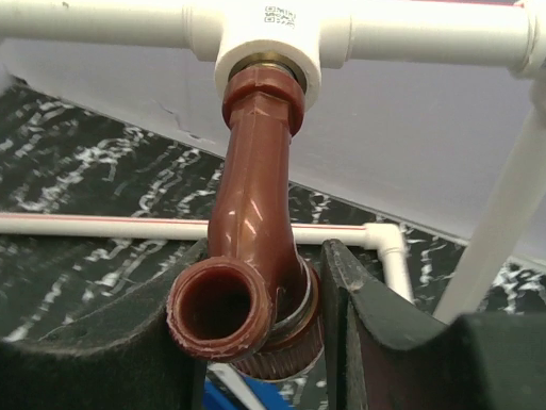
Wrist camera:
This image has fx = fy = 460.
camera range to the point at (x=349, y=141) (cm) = 60.9
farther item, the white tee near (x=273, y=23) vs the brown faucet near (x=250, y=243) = white tee
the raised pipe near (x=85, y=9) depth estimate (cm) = 17.3
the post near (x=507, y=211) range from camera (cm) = 24.4
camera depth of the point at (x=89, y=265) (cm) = 55.9
